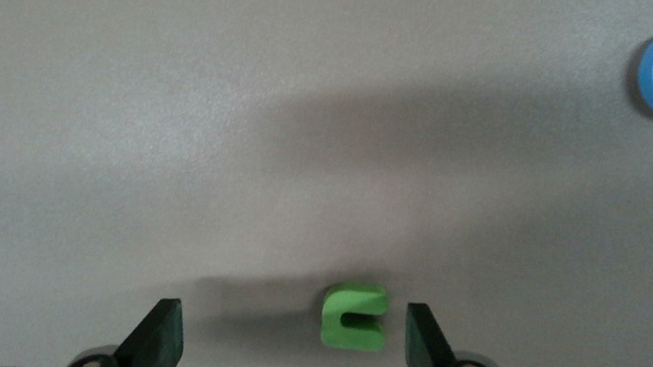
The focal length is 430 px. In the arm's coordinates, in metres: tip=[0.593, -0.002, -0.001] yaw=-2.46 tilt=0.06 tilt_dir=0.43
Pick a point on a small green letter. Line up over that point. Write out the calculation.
Small green letter: at (354, 318)
Spot straight below the gripper: (295, 321)
Gap right in the picture: about 0.024 m
Gap up in the picture: about 0.002 m
Picture right, in the arm's axes = (cos(yaw), sin(yaw)) = (cos(-2.46), sin(-2.46)) = (-0.777, -0.630)
Picture up, in the arm's axes = (-sin(yaw), cos(yaw)) = (0.630, -0.777)
Move = gap right * picture right + gap up * picture up = 0.024 * (-0.777, -0.630) + 0.002 * (0.630, -0.777) = (-0.017, -0.017) m
Target = tip + move = (0.593, -0.002) + (-0.017, -0.017) = (0.576, -0.019) m
Distance to move = sqrt((-0.017)^2 + (-0.017)^2) = 0.024 m
Lined up to begin with (within 0.02 m)? 0.024 >= 0.02, so no
